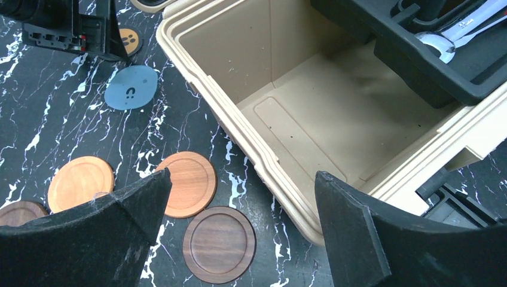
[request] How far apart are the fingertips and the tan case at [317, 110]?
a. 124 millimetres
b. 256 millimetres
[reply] b. 256 millimetres
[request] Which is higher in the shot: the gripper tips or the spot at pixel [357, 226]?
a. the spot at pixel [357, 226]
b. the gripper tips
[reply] b. the gripper tips
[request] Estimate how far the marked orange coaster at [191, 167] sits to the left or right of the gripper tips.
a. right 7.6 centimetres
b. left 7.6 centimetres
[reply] b. left 7.6 centimetres
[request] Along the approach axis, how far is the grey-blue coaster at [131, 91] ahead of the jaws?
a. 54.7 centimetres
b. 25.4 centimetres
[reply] b. 25.4 centimetres
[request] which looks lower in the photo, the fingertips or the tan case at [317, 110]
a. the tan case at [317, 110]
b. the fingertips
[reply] b. the fingertips
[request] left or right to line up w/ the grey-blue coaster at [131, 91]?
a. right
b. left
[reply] b. left
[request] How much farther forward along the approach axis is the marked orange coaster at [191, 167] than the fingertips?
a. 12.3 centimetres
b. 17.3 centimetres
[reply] a. 12.3 centimetres
